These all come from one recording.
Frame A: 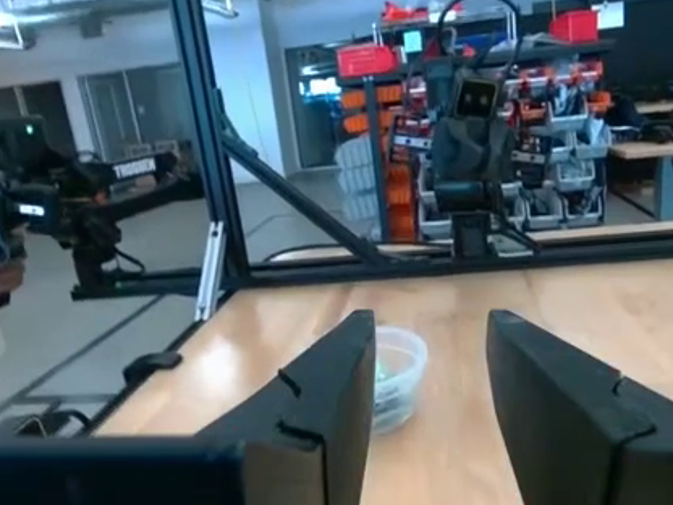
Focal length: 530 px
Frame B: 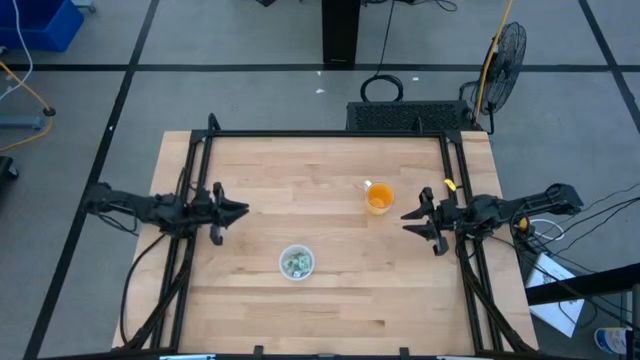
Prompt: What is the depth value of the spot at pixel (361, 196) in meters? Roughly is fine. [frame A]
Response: 2.9 m.

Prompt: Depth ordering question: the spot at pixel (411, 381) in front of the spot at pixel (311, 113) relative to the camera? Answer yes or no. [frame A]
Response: Yes.

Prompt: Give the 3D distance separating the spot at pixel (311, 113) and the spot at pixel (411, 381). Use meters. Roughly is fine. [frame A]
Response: 5.0 m.

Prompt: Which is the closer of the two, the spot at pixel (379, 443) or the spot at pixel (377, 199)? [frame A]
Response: The spot at pixel (379, 443).

